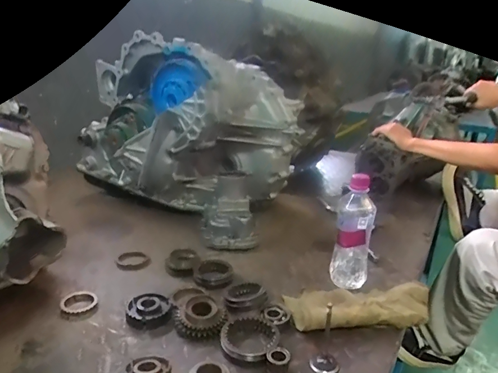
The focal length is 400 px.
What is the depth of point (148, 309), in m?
0.599
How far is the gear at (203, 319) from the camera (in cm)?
58.7
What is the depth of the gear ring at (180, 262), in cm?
73.4
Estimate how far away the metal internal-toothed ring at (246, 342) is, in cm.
55.0
